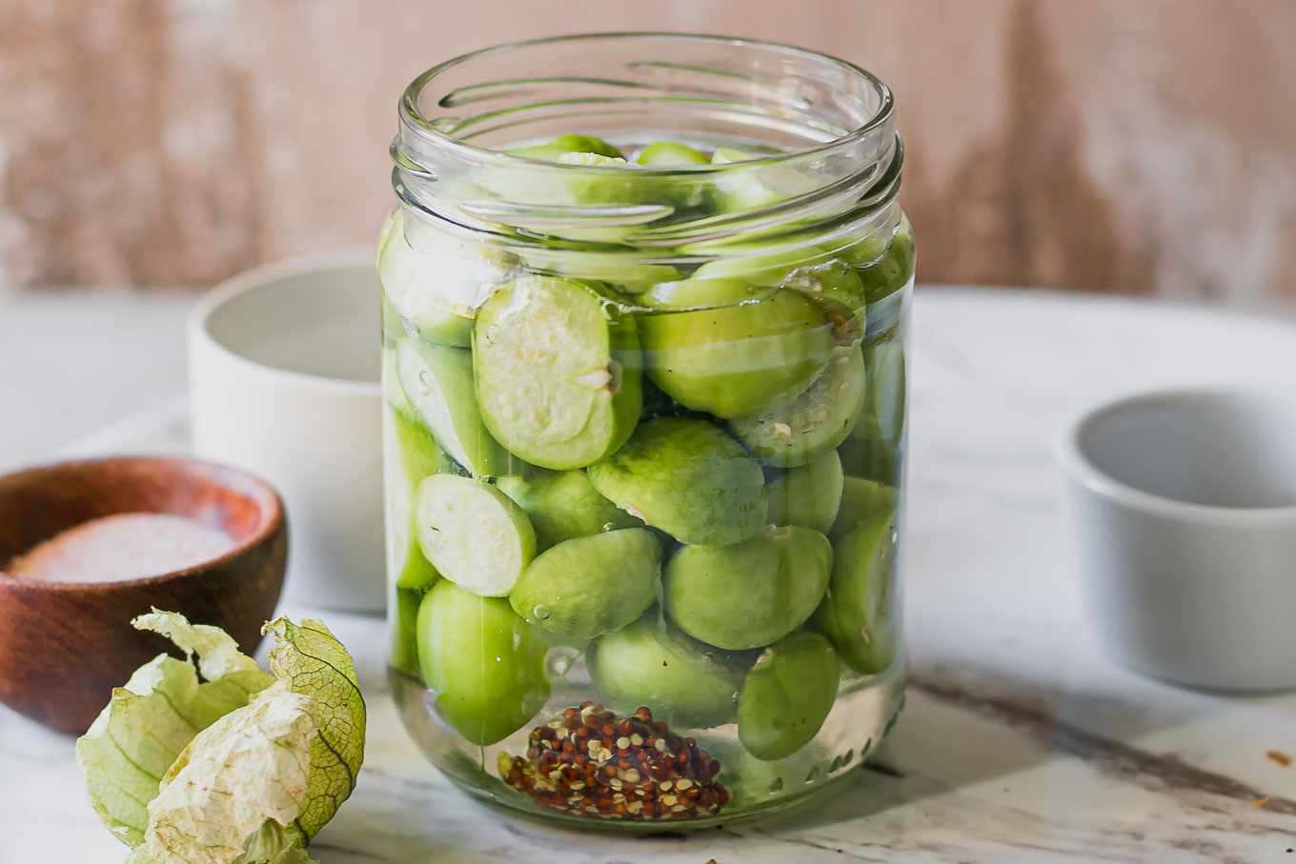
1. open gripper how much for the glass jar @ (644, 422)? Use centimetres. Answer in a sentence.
The span of the glass jar @ (644, 422) from edge to edge is 8.6 centimeters.
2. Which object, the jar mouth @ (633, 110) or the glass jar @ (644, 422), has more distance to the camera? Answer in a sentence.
Of the jar mouth @ (633, 110) and the glass jar @ (644, 422), the more remote from the camera is the jar mouth.
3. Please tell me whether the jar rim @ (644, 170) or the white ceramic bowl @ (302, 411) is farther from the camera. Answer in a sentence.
Of the jar rim @ (644, 170) and the white ceramic bowl @ (302, 411), the one sitting further away is the white ceramic bowl.
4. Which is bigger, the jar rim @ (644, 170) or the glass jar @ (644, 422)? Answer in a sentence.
For the glass jar @ (644, 422) versus the jar rim @ (644, 170), the larger object is the glass jar.
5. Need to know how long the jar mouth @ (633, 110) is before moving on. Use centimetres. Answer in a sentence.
The overall length of the jar mouth @ (633, 110) works out to 9.0 centimeters.
